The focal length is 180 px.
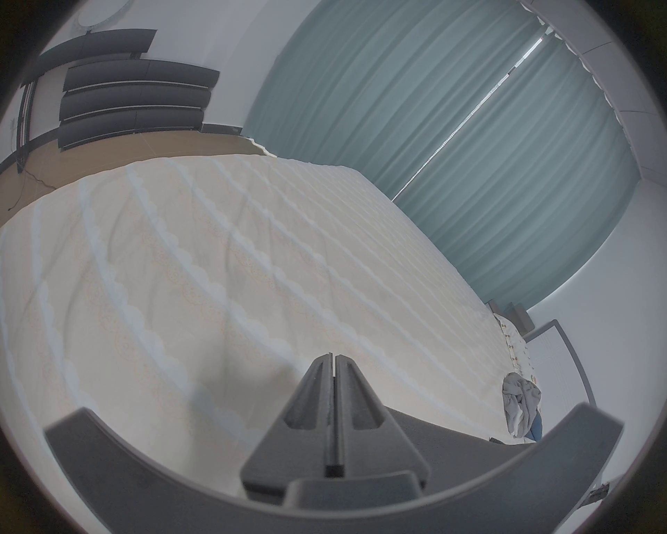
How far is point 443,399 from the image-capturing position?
243 millimetres

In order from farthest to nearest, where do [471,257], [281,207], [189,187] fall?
[471,257], [281,207], [189,187]

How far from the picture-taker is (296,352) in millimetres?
170

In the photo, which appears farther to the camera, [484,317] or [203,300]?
[484,317]

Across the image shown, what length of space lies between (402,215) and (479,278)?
0.970m

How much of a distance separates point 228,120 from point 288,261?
2.080 metres

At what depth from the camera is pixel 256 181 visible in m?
0.322

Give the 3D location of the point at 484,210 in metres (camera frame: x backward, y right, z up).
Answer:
(-1.052, 1.122, 0.417)

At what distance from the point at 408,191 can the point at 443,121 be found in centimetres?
58.1

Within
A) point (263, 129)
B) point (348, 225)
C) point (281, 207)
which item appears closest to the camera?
point (281, 207)

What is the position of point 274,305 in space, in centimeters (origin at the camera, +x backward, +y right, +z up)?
(-19.1, -6.3, -4.2)

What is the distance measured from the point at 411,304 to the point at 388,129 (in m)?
1.320

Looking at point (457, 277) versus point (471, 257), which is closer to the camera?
point (457, 277)

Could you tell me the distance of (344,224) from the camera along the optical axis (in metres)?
0.425

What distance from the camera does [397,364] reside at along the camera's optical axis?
23.7 cm

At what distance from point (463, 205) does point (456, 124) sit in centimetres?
59.0

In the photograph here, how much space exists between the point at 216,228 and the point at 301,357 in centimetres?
18.8

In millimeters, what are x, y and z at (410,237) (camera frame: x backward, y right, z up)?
(-757, 345, 132)

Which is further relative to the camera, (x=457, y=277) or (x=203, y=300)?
(x=457, y=277)

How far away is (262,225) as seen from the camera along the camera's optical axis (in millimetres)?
259

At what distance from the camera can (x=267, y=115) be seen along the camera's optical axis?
1362mm

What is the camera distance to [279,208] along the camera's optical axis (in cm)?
31.1

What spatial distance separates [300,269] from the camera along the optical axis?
249mm
